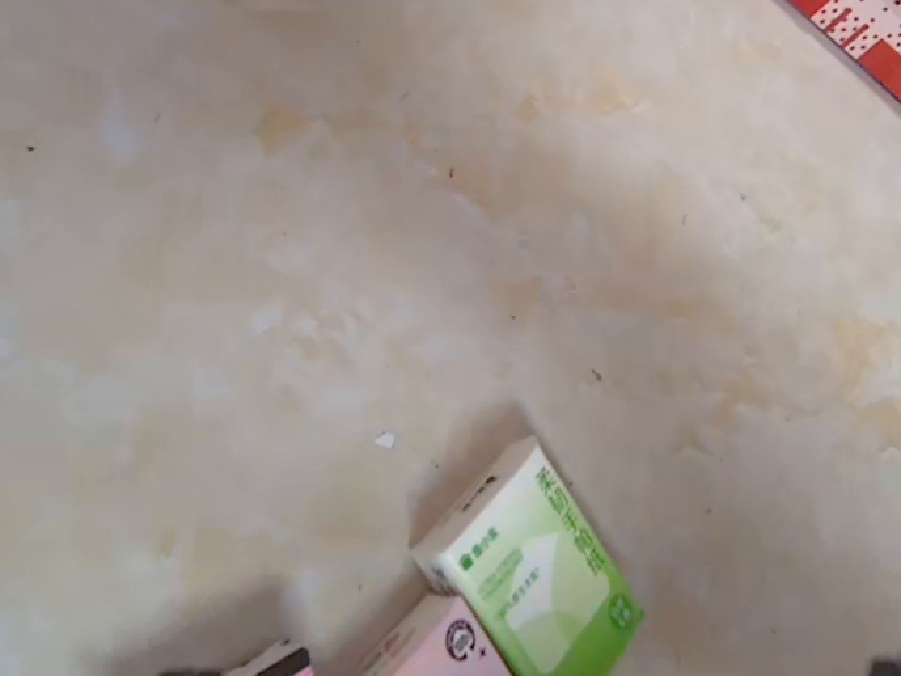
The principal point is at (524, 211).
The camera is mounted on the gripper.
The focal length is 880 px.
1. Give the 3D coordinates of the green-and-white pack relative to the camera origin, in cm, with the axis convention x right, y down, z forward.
(-0.7, 10.7, 29.6)
